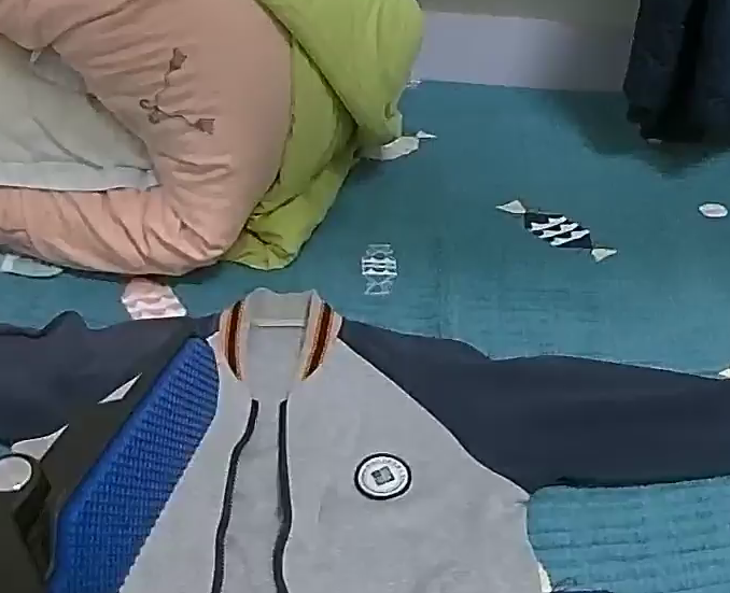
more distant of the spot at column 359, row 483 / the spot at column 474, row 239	The spot at column 474, row 239.
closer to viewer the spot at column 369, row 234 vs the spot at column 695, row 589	The spot at column 695, row 589.
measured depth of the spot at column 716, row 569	18.6 inches.
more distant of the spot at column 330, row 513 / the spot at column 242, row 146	The spot at column 242, row 146.
